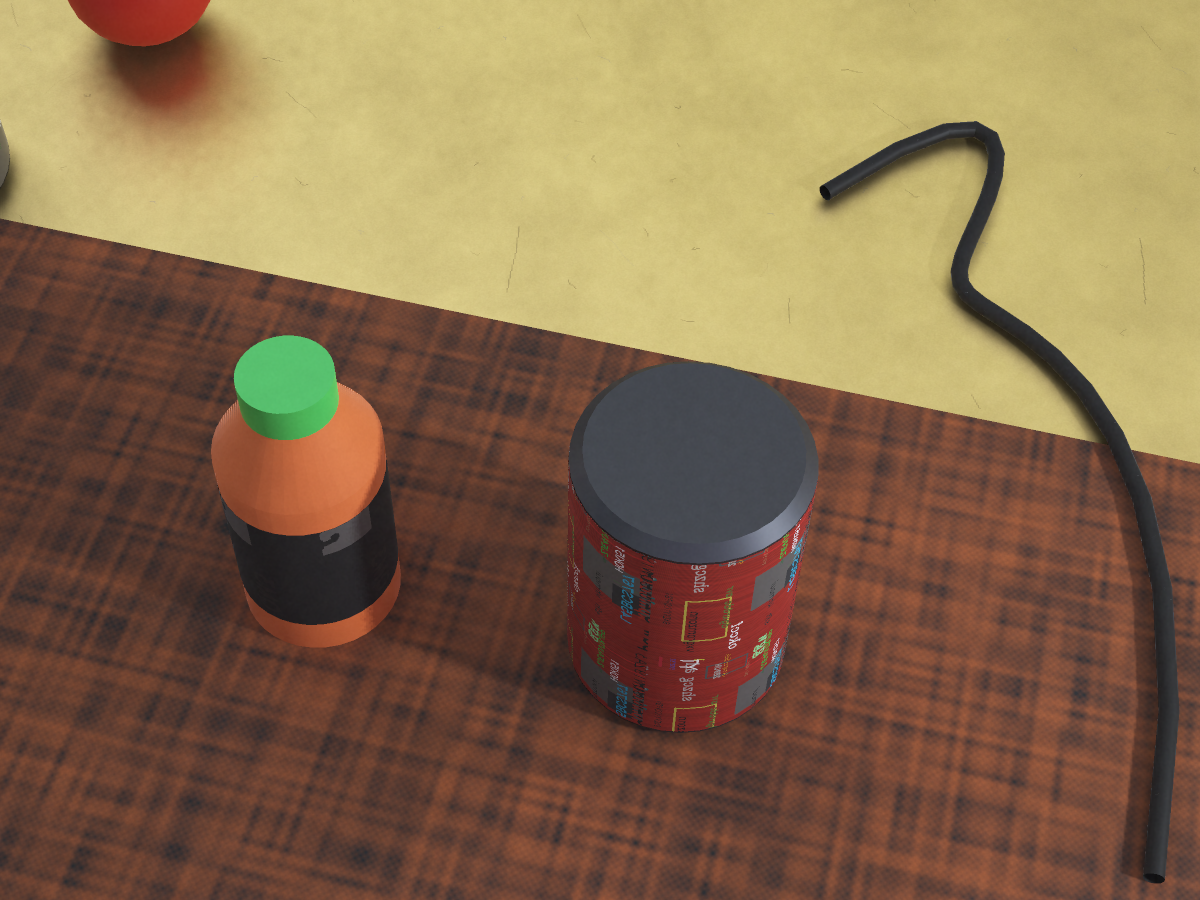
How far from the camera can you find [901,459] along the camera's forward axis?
0.69m

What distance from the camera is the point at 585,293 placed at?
0.73 metres

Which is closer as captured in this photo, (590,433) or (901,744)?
(590,433)

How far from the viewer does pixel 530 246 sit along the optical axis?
74.8 cm

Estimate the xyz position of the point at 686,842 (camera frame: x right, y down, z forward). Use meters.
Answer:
(0.028, 0.125, 0.596)

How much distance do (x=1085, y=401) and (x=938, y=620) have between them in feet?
0.37

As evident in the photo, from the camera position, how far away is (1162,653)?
63.3 cm

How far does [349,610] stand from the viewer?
62.2 cm

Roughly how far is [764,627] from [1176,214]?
0.30 meters

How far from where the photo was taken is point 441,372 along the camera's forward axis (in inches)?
27.87

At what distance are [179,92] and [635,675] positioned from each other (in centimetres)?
35.8

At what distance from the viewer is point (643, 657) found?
58.0cm

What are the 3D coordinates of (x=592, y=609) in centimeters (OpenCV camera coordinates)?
(-0.2, 4.9, 58.0)

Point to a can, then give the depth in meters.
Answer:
(685, 542), 0.532 meters

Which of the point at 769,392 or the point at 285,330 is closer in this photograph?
the point at 769,392

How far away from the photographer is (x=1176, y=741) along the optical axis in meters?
0.61

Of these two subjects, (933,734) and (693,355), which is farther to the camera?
(693,355)

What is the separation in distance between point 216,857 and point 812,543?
0.23 metres
